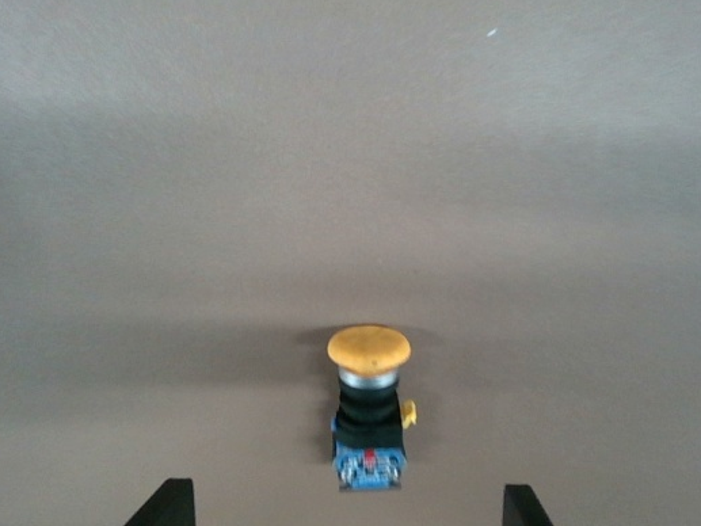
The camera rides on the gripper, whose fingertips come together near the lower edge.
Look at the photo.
The sideways and vertical offset from the gripper's axis to the button near [370, 407] is 0.5 cm to the right and 1.1 cm up.
Depth-wise, along the approach, the button near [370, 407] lies in front of the fingers by 8.5 cm.
